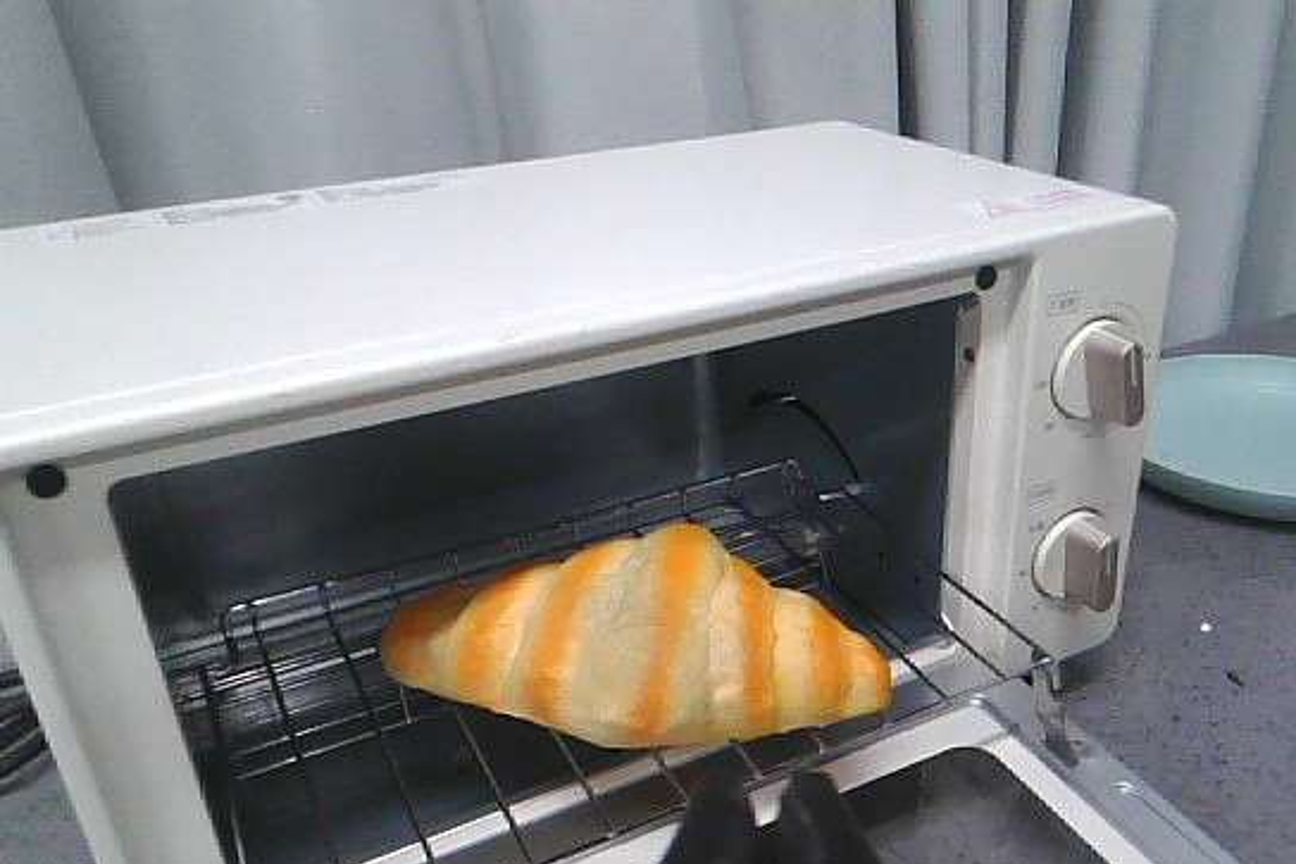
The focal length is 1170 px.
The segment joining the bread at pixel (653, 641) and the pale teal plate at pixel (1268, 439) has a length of 478 millimetres.
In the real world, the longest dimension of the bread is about 141 millimetres.
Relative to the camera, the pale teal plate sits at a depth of 671 millimetres.
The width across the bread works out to 64 millimetres.
